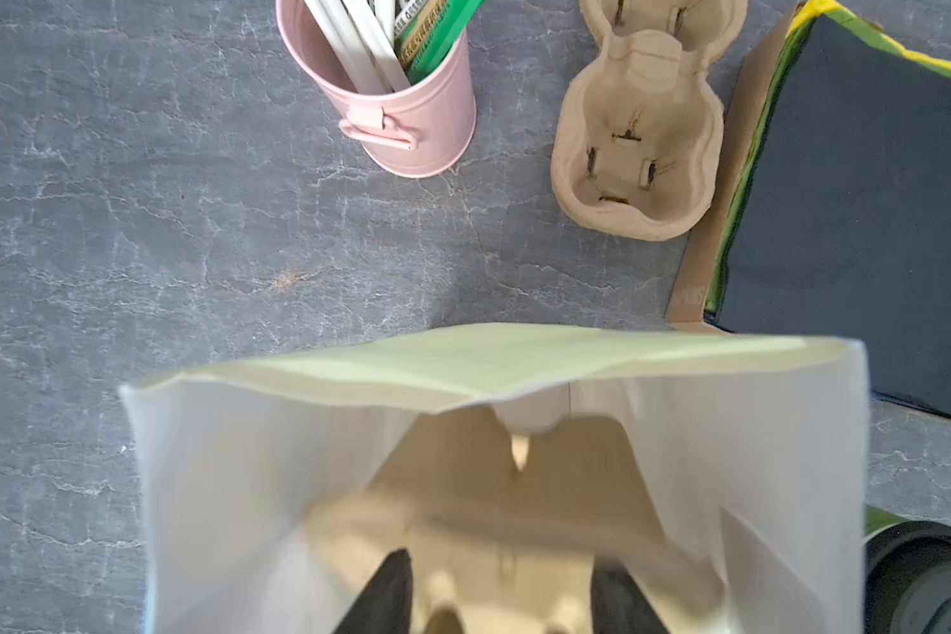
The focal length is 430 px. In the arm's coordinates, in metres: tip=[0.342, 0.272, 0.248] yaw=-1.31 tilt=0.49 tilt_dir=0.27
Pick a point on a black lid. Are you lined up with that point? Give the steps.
Black lid: at (946, 622)
Spot straight below the gripper: (497, 408)
Error right in the picture ≈ 0.226 m
Error up in the picture ≈ -0.086 m
Picture right, in the arm's axes = (cos(yaw), sin(yaw)) = (cos(-1.31), sin(-1.31)) = (0.258, -0.966)
Picture up, in the arm's axes = (-sin(yaw), cos(yaw)) = (0.966, 0.258)
Move = error right × picture right + error up × picture up = 0.226 × (0.258, -0.966) + (-0.086) × (0.966, 0.258) = (-0.025, -0.241) m
Target = tip + move = (0.342, 0.272) + (-0.025, -0.241) = (0.317, 0.031) m
Length of the move = √((-0.025)² + (-0.241)²) = 0.242 m
Lined up (within 0.02 m)? 0.242 ≥ 0.02, so no
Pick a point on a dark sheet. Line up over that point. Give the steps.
Dark sheet: at (912, 184)
Spot straight below the gripper: (497, 408)
Error right in the picture ≈ 0.273 m
Error up in the picture ≈ 0.144 m
Picture right, in the arm's axes = (cos(yaw), sin(yaw)) = (cos(-1.31), sin(-1.31)) = (0.258, -0.966)
Picture up, in the arm's axes = (-sin(yaw), cos(yaw)) = (0.966, 0.258)
Move = error right × picture right + error up × picture up = 0.273 × (0.258, -0.966) + 0.144 × (0.966, 0.258) = (0.210, -0.227) m
Target = tip + move = (0.342, 0.272) + (0.210, -0.227) = (0.552, 0.045) m
Length of the move = √(0.210² + (-0.227)²) = 0.309 m
Lined up to begin with (within 0.02 m)? 0.309 ≥ 0.02, so no
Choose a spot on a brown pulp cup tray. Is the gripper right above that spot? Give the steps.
Brown pulp cup tray: at (640, 123)
Spot straight below the gripper: (497, 408)
Error right in the picture ≈ 0.102 m
Error up in the picture ≈ 0.192 m
Picture right, in the arm's axes = (cos(yaw), sin(yaw)) = (cos(-1.31), sin(-1.31)) = (0.258, -0.966)
Picture up, in the arm's axes = (-sin(yaw), cos(yaw)) = (0.966, 0.258)
Move = error right × picture right + error up × picture up = 0.102 × (0.258, -0.966) + 0.192 × (0.966, 0.258) = (0.212, -0.049) m
Target = tip + move = (0.342, 0.272) + (0.212, -0.049) = (0.554, 0.223) m
Length of the move = √(0.212² + (-0.049)²) = 0.218 m
Lined up (within 0.02 m)? 0.218 ≥ 0.02, so no
